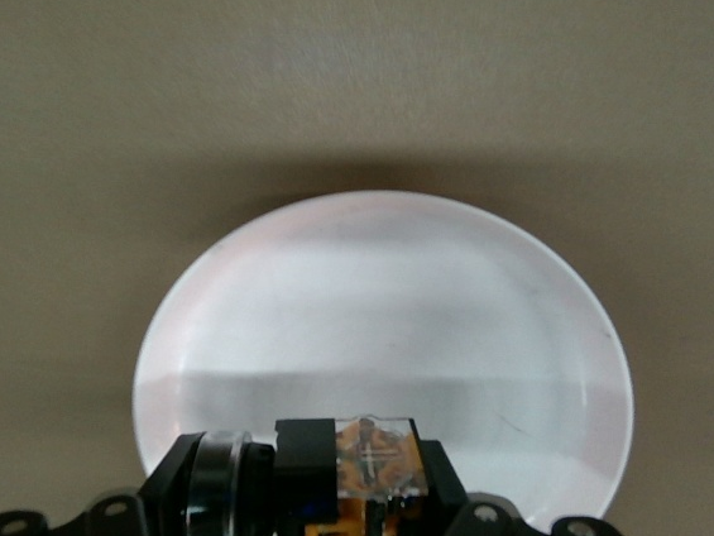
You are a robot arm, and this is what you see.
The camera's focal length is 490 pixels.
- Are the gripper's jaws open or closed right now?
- Closed, apparently around something
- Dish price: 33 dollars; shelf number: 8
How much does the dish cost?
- 33 dollars
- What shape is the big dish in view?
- The dish is round, looking like a wide oval from this angle.
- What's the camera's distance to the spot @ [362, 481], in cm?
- It's roughly 12.4 cm from the lens.
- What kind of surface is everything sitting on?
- It is a plain, brownish-beige surface.
